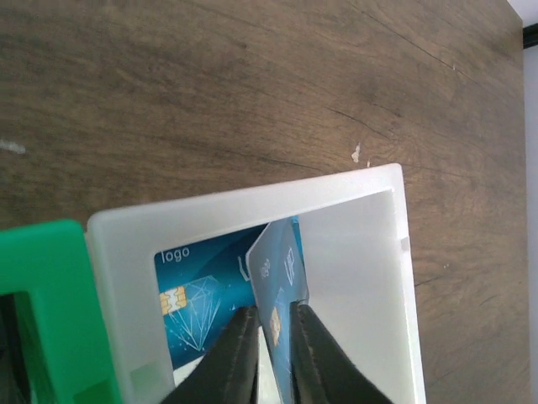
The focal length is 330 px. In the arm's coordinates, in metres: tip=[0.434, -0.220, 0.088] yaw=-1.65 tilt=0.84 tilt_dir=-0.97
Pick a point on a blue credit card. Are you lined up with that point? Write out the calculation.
Blue credit card: at (203, 277)
Going straight down, the gripper lands at: (193, 297)
Offset right in the image ≈ 0.004 m
Offset up in the image ≈ 0.007 m
Image right, in the arm's axes = (cos(yaw), sin(yaw)) = (cos(-1.65), sin(-1.65)) = (-0.079, -0.997)
Image up, in the arm's axes = (-sin(yaw), cos(yaw)) = (0.997, -0.079)
Move = offset right × image right + offset up × image up = 0.004 × (-0.079, -0.997) + 0.007 × (0.997, -0.079) = (0.007, -0.005) m
Target = tip + move = (0.434, -0.220) + (0.007, -0.005) = (0.441, -0.225) m
Distance to move = √(0.007² + (-0.005)²) = 0.009 m
Lined up (within 0.02 m)? 0.009 < 0.02, so yes
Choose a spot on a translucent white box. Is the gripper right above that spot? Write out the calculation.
Translucent white box: at (351, 212)
Going straight down, the gripper lands at: (193, 297)
Offset right in the image ≈ 0.059 m
Offset up in the image ≈ 0.034 m
Image right, in the arm's axes = (cos(yaw), sin(yaw)) = (cos(-1.65), sin(-1.65)) = (-0.079, -0.997)
Image up, in the arm's axes = (-sin(yaw), cos(yaw)) = (0.997, -0.079)
Move = offset right × image right + offset up × image up = 0.059 × (-0.079, -0.997) + 0.034 × (0.997, -0.079) = (0.029, -0.062) m
Target = tip + move = (0.434, -0.220) + (0.029, -0.062) = (0.463, -0.282) m
Distance to move = √(0.029² + (-0.062)²) = 0.068 m
Lined up (within 0.02 m)? 0.068 ≥ 0.02, so no
